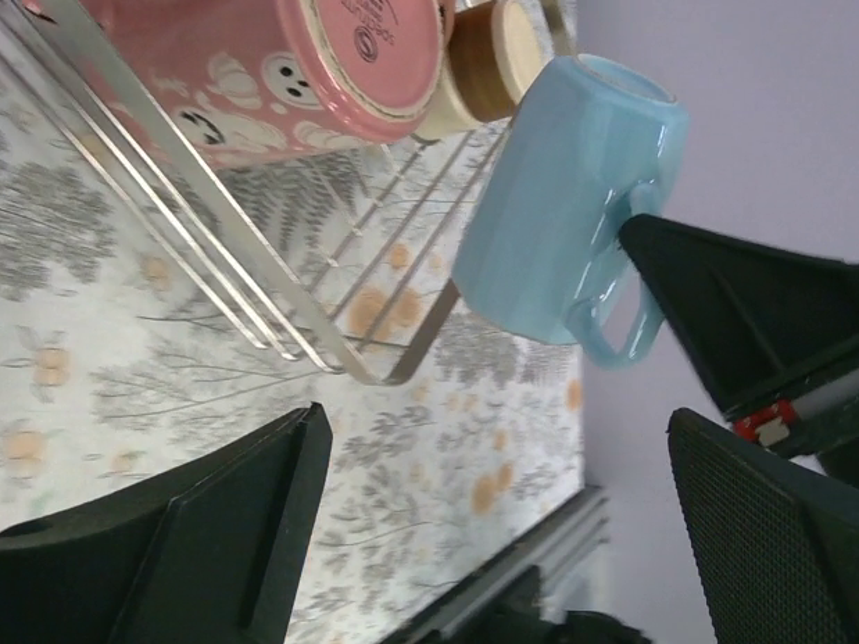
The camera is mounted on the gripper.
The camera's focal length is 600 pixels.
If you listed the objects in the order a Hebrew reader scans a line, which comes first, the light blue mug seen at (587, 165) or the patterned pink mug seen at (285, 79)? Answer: the light blue mug
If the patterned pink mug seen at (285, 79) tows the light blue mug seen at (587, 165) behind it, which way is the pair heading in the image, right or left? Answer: left
